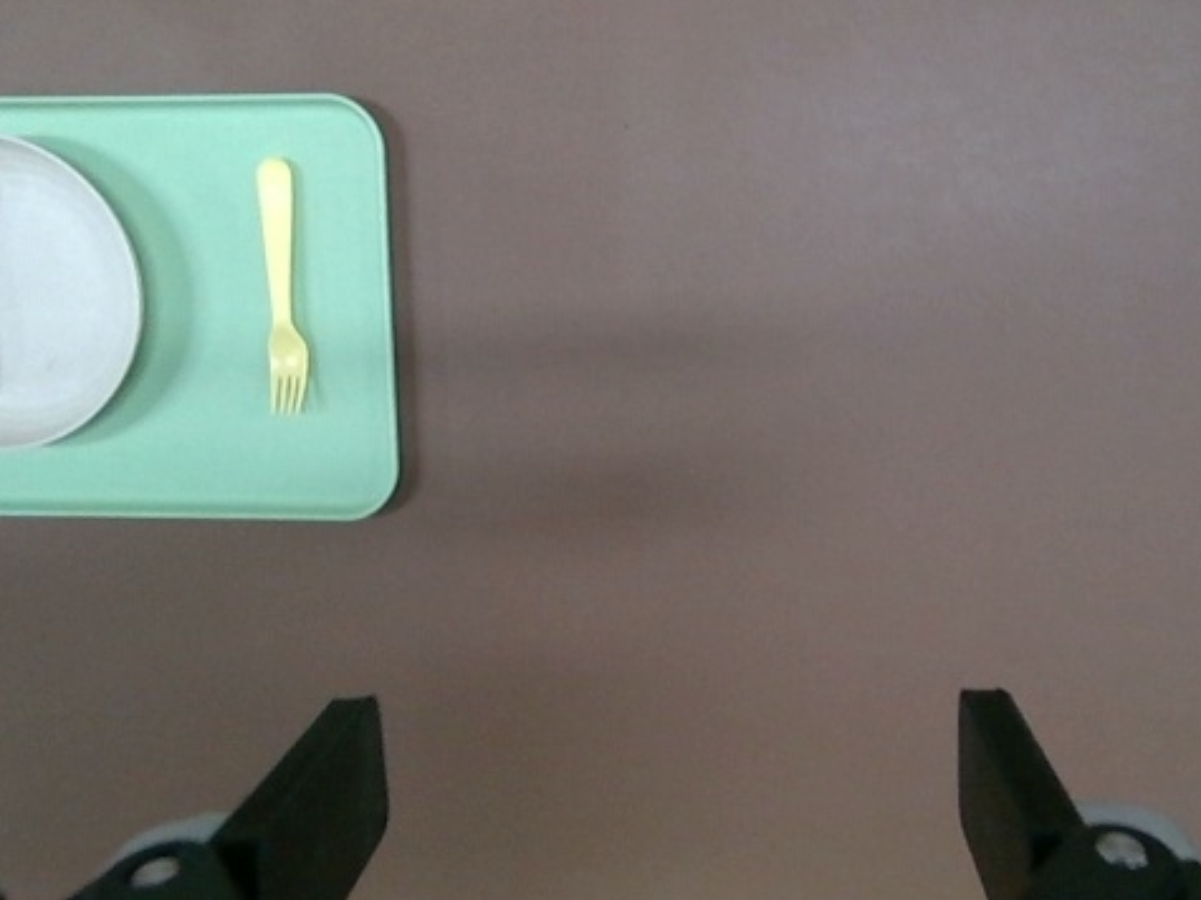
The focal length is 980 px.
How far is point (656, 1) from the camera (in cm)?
57.8
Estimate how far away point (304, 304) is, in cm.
60.9
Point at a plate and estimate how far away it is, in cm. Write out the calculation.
Pixel: (49, 281)
Edges: (31, 145), (31, 446)
Span in the image = 446 - 145 = 301 px
Physical span ≈ 19.0 cm
Depth = focal length · physical span / span in the image = 980 · 19.0 / 301 = 61.9 cm
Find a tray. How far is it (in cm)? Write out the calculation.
Pixel: (188, 446)
Edges: (160, 99), (160, 516)
Span in the image = 516 - 99 = 417 px
Physical span ≈ 26.6 cm
Depth = focal length · physical span / span in the image = 980 · 26.6 / 417 = 62.5 cm
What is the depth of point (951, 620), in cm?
61.7
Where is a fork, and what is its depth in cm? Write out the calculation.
Pixel: (289, 352)
Edges: (276, 160), (291, 412)
Span in the image = √((291 - 276)² + (412 - 160)²) = 252 px
Physical span ≈ 15.7 cm
Depth = focal length · physical span / span in the image = 980 · 15.7 / 252 = 61.1 cm
